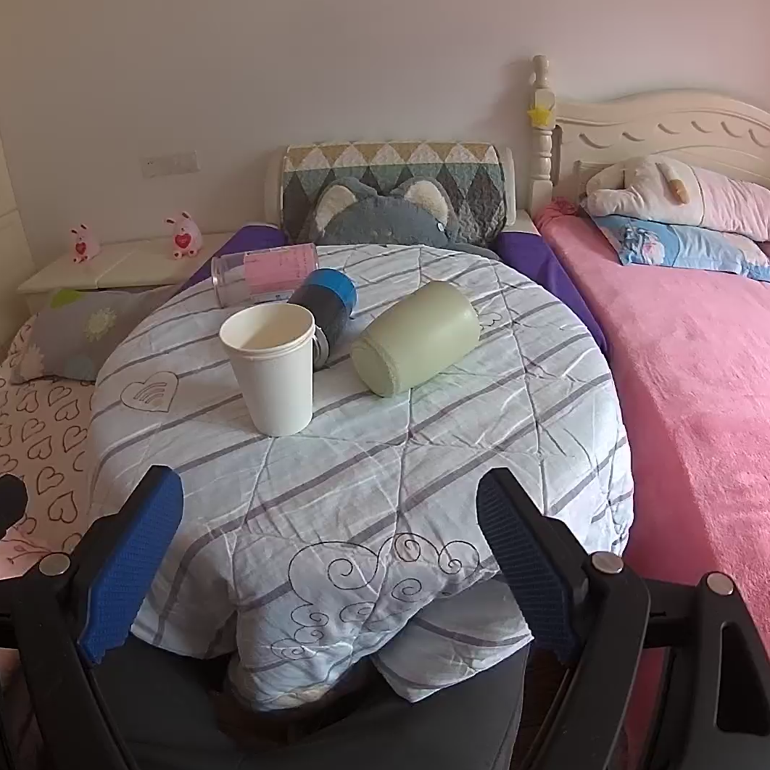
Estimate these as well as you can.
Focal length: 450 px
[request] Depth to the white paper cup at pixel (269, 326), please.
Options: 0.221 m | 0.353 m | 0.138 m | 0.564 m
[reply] 0.353 m
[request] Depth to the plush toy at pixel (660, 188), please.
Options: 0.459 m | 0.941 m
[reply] 0.941 m
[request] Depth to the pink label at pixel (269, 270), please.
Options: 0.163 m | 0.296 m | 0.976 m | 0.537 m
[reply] 0.537 m
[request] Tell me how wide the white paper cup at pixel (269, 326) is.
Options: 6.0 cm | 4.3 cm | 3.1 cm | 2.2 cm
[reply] 6.0 cm
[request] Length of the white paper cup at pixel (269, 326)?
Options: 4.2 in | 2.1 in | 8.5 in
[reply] 4.2 in
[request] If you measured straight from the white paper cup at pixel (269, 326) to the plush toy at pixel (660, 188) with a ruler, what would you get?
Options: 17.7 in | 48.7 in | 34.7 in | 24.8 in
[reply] 48.7 in
